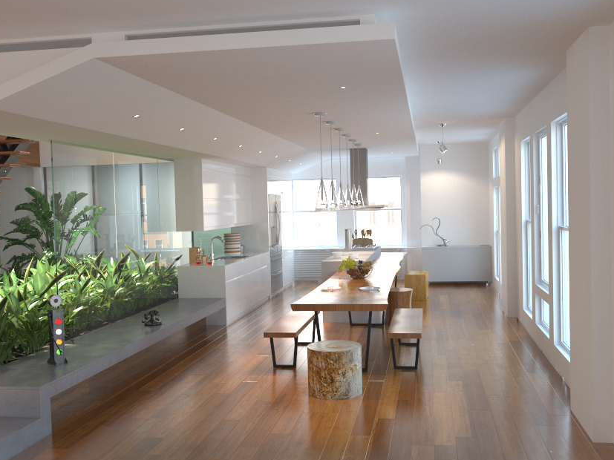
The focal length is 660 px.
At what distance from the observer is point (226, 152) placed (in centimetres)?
857

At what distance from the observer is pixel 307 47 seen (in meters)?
3.84

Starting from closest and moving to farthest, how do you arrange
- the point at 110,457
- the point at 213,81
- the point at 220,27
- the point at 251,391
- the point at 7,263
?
the point at 220,27
the point at 110,457
the point at 213,81
the point at 251,391
the point at 7,263

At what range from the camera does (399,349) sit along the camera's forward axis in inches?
282

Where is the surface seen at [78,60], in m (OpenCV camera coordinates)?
(-1.38, -1.02, 4.01)

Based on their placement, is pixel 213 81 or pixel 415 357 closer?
pixel 213 81

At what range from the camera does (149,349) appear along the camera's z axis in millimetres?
7219

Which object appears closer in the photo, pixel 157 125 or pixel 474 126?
pixel 157 125

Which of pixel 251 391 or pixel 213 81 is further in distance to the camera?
pixel 251 391

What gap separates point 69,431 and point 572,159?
4166 millimetres

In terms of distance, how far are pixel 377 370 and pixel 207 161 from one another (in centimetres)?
422

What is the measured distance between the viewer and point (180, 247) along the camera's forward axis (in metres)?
9.20

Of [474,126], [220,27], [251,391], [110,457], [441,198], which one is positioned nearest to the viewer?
[220,27]

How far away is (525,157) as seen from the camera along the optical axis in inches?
323

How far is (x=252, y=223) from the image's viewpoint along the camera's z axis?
449 inches

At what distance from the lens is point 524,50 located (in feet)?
15.8

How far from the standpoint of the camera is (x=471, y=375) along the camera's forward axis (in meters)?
6.00

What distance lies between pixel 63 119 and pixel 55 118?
9 cm

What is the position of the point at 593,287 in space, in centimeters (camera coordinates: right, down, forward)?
(187, 37, 423)

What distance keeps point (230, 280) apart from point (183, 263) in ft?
2.37

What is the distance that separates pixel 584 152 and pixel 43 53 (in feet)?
11.7

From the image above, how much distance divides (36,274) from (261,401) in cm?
269

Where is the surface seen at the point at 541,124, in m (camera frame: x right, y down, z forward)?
(2.41, -1.09, 6.68)
